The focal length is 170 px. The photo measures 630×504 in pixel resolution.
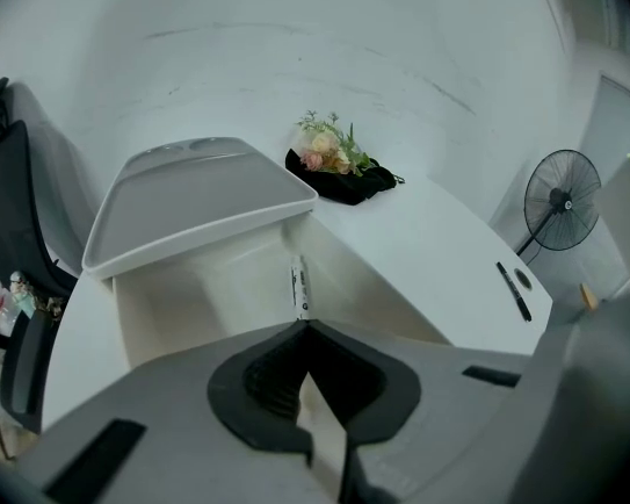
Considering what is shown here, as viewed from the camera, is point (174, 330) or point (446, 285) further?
point (446, 285)

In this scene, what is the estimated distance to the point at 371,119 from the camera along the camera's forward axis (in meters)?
0.397

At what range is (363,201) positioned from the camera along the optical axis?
35.0 cm

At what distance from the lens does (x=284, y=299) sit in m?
0.162

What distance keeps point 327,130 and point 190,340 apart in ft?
1.353

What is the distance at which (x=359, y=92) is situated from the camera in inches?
13.18

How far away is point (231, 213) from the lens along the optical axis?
4.78 inches

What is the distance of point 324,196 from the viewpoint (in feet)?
1.079

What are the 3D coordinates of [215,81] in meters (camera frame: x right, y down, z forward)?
(-0.206, -0.353, 0.233)

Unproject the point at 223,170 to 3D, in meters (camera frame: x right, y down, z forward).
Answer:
(-0.103, -0.092, 0.170)

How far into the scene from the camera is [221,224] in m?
0.110

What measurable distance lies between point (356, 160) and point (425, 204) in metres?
0.215

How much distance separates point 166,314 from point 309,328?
12.3 cm

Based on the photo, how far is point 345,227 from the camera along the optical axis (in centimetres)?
28.2

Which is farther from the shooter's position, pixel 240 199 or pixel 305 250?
pixel 305 250

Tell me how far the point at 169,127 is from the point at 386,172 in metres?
0.545

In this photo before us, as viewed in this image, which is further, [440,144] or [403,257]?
[440,144]

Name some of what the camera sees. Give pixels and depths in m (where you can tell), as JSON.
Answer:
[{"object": "pen", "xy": [298, 286]}, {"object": "black pouch", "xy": [341, 186], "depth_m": 0.324}, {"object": "fan", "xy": [563, 202]}]
